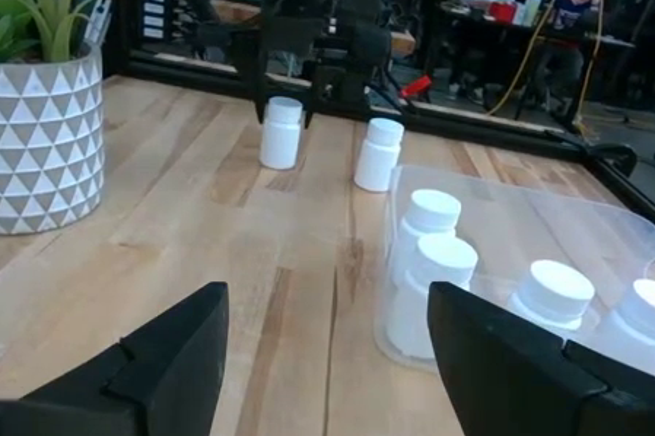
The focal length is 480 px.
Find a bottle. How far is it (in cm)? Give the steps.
Position in the image: (380, 150)
Edge pixels: (368, 190), (389, 120)
Apparent size = sqrt((389 - 368)^2 + (190 - 120)^2) = 73 px
True size ≈ 7.8 cm
Distance from the camera = focal length * true size / apparent size = 480 * 7.8 / 73 = 51.3 cm
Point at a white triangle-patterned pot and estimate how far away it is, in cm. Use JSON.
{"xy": [3, 120], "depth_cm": 30.1}
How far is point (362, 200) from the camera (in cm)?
49.8
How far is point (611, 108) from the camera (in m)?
3.882
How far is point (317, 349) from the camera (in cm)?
29.9
